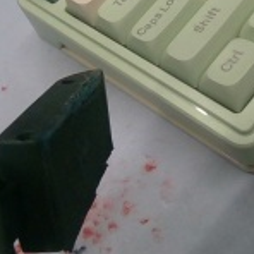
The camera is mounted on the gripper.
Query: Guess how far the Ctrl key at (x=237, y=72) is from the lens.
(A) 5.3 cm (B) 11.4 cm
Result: B
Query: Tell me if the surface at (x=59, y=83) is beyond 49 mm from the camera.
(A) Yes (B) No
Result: A
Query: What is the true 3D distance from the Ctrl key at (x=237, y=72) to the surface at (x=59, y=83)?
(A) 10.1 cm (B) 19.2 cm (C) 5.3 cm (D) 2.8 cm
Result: C
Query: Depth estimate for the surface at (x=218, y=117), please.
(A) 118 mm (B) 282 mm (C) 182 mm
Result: A
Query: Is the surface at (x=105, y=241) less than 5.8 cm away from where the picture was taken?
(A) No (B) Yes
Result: A
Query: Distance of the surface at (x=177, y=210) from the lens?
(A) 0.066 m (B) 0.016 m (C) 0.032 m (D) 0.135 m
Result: D
